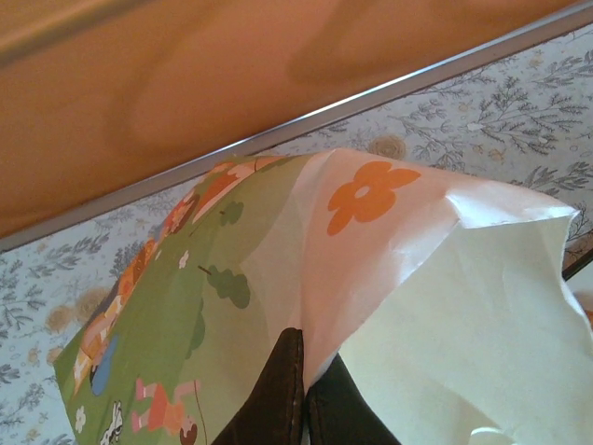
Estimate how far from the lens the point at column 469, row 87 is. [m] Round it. 0.40m
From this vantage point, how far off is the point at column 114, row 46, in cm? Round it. 33cm
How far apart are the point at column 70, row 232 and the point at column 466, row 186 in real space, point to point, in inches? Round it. 18in
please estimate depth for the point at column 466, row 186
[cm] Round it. 9cm
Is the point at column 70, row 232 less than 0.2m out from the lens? no
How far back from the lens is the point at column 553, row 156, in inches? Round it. 14in
